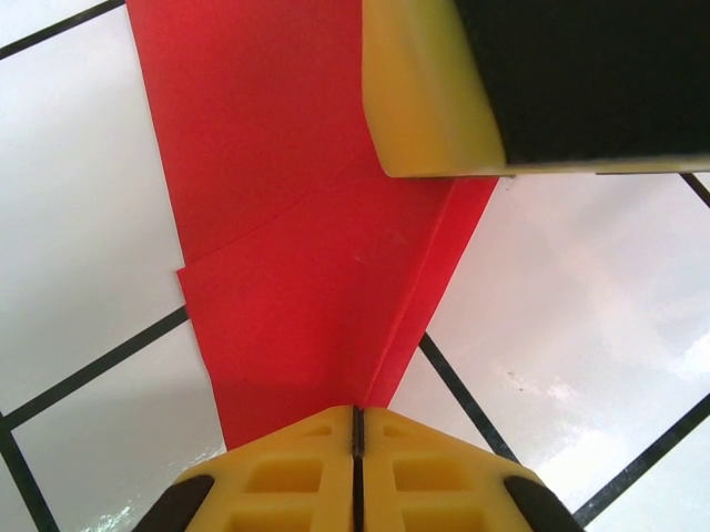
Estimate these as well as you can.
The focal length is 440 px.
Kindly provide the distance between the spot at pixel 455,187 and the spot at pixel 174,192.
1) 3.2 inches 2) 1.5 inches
1
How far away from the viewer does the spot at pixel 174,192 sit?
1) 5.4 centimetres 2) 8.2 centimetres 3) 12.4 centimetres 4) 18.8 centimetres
3
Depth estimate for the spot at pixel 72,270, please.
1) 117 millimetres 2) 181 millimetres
1
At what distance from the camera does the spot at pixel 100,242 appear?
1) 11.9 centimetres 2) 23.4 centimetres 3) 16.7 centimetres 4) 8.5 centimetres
1
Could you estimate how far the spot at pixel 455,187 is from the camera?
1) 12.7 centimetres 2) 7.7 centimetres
1
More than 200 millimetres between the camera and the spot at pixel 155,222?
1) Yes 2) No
2
